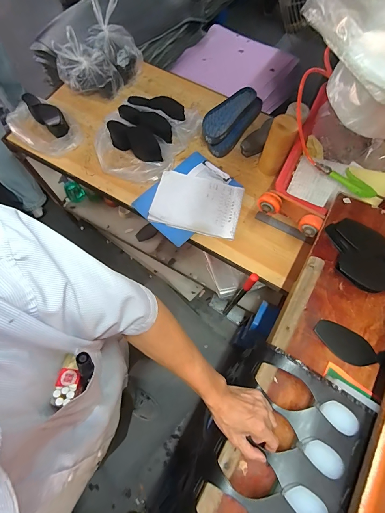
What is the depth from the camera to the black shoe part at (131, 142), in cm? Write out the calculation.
Opposite edges: (106, 125), (161, 152)
Physical size across the line of sight ≈ 21.5 cm
Size in the image = √((161 − 106)² + (152 − 125)²) = 61 px
Focal length ≈ 280 px
Distance = focal length × physical size / size in the image = 280 × 21.5 / 61 = 98.7 cm
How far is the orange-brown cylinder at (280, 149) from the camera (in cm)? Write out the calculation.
Opposite edges: (289, 115), (267, 175)
Physical size across the line of sight ≈ 20.6 cm
Size in the image = √((289 − 267)² + (175 − 115)²) = 64 px
Distance = focal length × physical size / size in the image = 280 × 20.6 / 64 = 90.1 cm
